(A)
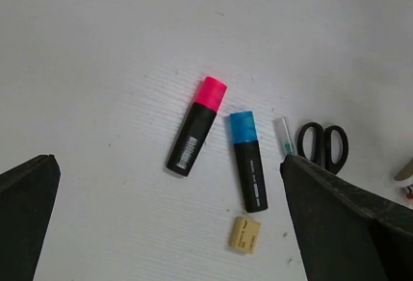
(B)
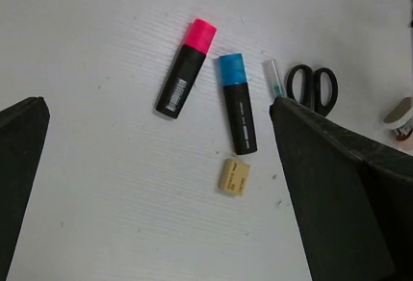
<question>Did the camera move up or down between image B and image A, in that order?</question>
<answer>Up</answer>
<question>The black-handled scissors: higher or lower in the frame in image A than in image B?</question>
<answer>Lower</answer>
